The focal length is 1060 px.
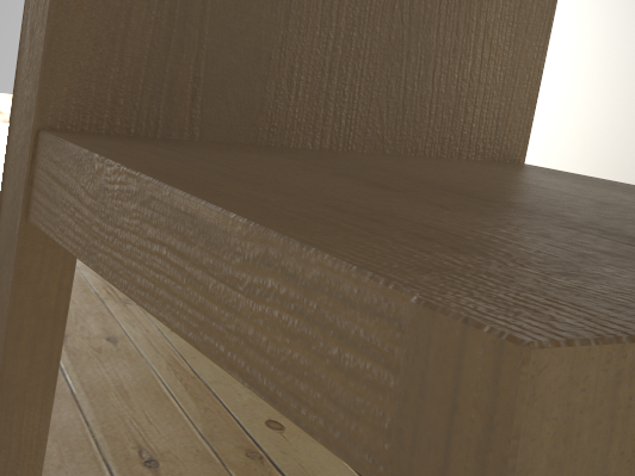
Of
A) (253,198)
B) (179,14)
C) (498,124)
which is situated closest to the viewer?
(253,198)

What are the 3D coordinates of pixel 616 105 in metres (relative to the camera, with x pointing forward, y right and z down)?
(5.71, 1.63, -0.72)

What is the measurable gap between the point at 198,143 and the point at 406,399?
36 centimetres

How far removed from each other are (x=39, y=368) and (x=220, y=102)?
0.18 meters

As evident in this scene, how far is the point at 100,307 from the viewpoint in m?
1.97

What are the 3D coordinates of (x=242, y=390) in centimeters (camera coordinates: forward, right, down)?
(159, -11, 22)

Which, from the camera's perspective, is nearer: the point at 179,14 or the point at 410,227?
the point at 410,227

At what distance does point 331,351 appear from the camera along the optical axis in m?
0.28

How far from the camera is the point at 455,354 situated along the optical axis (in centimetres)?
23

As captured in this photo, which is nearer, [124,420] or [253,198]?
[253,198]

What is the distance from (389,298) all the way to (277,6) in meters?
0.38

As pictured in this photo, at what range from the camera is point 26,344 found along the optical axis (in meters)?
0.59

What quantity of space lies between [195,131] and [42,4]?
0.37 ft

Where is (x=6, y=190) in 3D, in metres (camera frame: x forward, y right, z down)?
(0.59, -0.17, -0.03)

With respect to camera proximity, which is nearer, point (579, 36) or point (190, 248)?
point (190, 248)

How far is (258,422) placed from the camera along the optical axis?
4.80ft

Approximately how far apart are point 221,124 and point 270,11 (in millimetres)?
72

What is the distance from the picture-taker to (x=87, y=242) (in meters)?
0.47

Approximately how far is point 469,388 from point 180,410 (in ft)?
4.20

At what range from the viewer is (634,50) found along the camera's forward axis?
559cm

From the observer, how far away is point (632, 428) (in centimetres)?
24

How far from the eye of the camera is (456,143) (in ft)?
2.32

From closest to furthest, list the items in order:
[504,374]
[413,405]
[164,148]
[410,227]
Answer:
[504,374] → [413,405] → [410,227] → [164,148]
